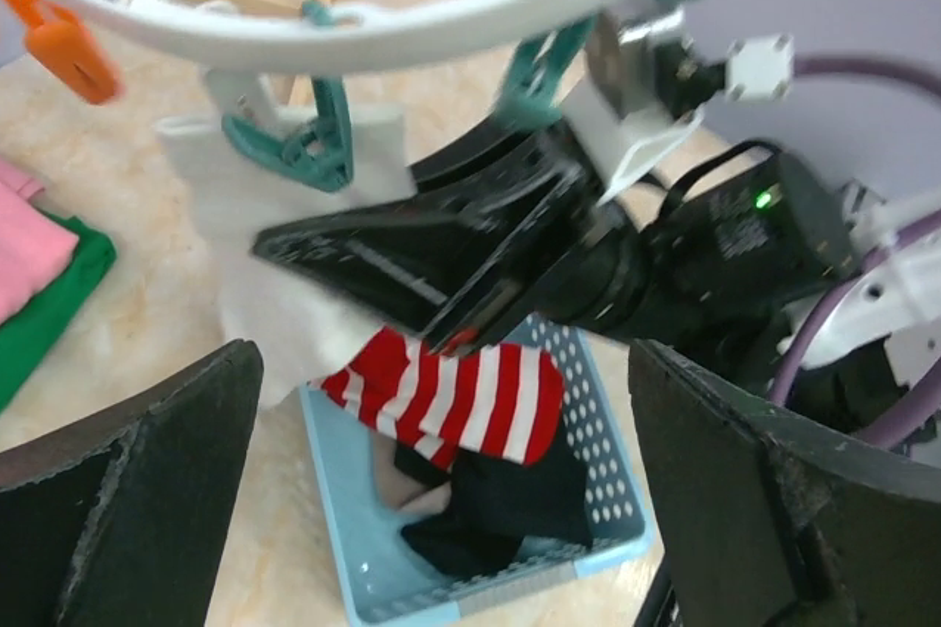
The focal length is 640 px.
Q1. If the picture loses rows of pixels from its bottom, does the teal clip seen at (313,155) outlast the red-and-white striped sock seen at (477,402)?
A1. yes

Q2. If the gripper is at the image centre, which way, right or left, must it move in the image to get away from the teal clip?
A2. right

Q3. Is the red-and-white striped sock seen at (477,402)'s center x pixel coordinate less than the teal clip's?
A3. no

